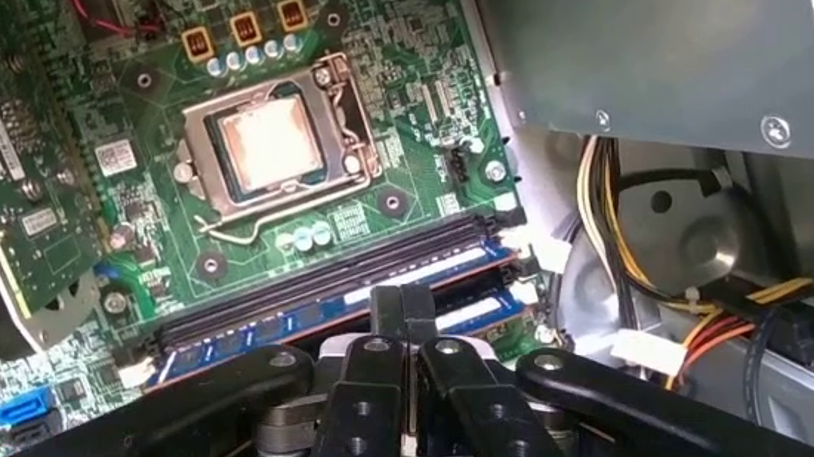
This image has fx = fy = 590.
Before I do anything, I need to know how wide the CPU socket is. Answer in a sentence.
The physical width of the CPU socket comes out to 5.1 centimeters.

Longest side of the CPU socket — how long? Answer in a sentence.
Judging from the image, the CPU socket is about 7.3 centimeters long.

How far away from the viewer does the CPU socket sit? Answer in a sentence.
Looking through the camera, the CPU socket is about 22.2 centimeters away.

